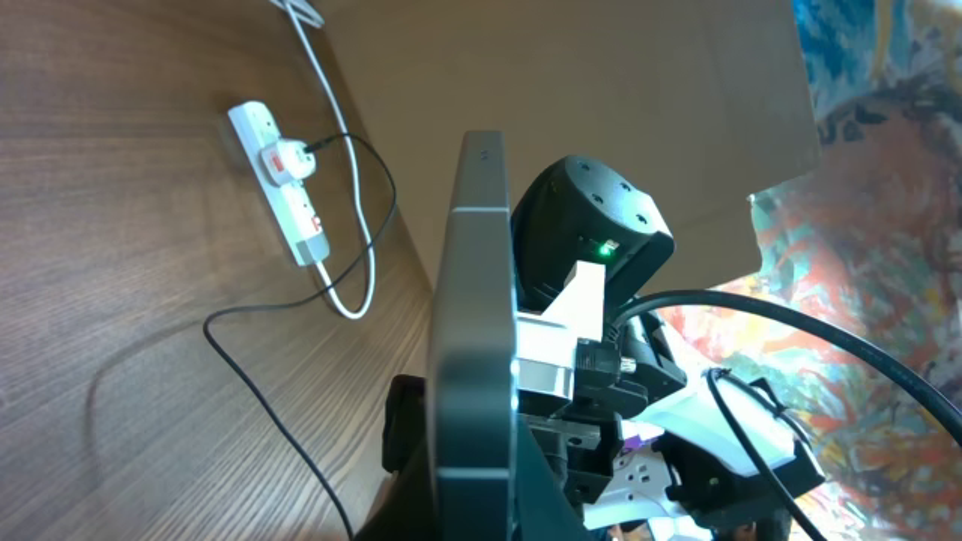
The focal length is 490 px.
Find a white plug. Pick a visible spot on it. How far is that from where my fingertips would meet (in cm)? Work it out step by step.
Where the fingertips would meet: pixel (477, 444), depth ≈ 9.5 cm
White plug: pixel (289, 163), depth ≈ 55.7 cm
Forward = object depth - fingertip depth = 55.7 - 9.5 = 46.2 cm
Right of the fingertips ≈ -22.0 cm
Down from the fingertips ≈ -15.8 cm
Straight-line distance = sqrt(forward^2 + right^2 + down^2) = sqrt(46.2^2 + (-22.0)^2 + (-15.8)^2) = 53.6 cm
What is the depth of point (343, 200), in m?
0.77
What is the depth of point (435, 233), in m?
1.00
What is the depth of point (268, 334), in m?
0.51
